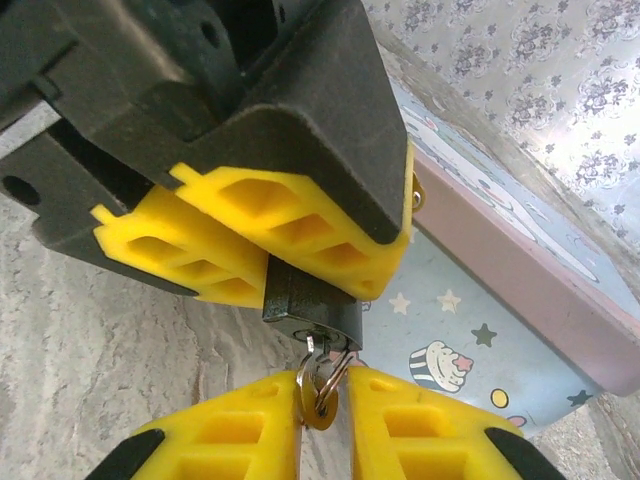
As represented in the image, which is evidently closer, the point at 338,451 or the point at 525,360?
the point at 525,360

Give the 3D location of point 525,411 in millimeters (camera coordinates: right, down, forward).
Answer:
(62, 52, 118)

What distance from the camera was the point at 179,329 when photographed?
154 millimetres

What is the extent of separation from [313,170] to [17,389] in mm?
125

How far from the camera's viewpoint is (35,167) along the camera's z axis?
0.06 metres

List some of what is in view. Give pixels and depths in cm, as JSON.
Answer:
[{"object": "padlock", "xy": [313, 312], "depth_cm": 8.7}, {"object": "key", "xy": [318, 398], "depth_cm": 9.7}]

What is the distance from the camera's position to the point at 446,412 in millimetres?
69

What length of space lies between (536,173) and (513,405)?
0.44 m

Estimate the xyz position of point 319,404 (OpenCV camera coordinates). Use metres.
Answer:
(0.000, 0.041, 0.096)

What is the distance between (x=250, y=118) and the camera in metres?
0.05

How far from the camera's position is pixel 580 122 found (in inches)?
19.70

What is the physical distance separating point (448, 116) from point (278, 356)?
39.9cm

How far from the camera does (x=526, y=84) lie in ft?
1.74

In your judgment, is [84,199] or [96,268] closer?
[84,199]

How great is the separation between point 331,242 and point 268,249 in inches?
0.48

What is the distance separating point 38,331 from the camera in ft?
0.43

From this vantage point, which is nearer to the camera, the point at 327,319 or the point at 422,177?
the point at 327,319

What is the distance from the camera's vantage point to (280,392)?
78 millimetres
